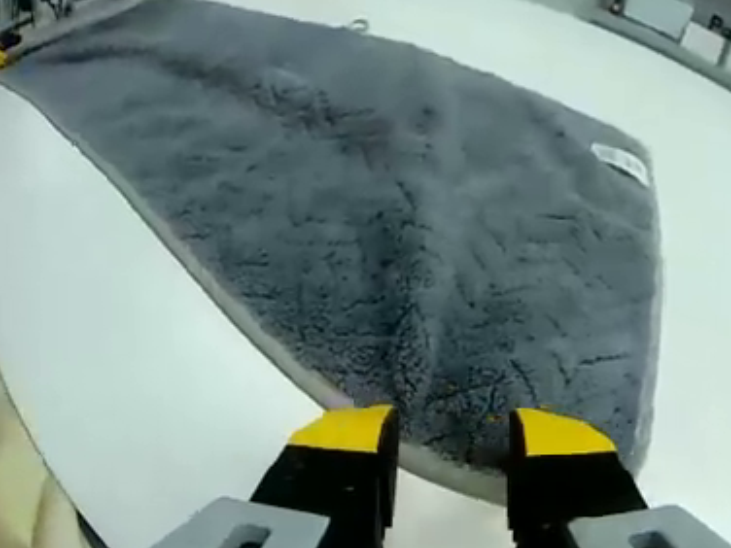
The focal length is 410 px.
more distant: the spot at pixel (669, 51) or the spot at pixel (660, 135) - The spot at pixel (669, 51)
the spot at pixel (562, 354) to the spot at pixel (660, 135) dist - 35 centimeters
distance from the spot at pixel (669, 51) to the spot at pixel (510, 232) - 222 centimeters
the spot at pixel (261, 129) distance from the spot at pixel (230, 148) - 3 centimeters
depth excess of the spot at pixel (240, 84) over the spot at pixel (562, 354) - 13 centimeters
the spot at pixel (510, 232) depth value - 19 centimeters
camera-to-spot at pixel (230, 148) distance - 22 centimeters
